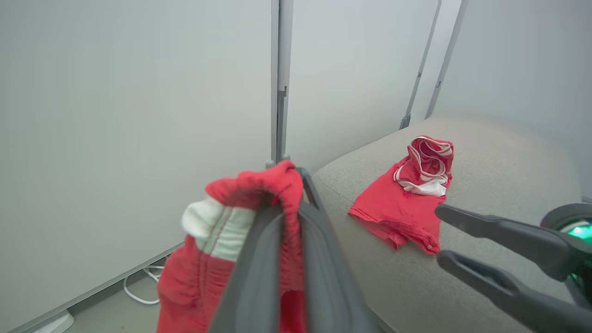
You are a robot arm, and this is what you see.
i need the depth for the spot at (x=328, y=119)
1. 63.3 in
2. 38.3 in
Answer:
2.
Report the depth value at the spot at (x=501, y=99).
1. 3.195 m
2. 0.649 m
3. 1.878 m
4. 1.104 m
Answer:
4.
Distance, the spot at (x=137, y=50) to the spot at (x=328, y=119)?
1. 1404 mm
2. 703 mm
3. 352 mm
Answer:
2.
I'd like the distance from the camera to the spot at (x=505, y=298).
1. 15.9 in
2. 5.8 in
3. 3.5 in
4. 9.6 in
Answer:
3.
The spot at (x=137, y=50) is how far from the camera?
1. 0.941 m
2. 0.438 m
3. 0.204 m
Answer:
2.
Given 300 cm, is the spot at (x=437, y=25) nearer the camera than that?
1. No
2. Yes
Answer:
2.
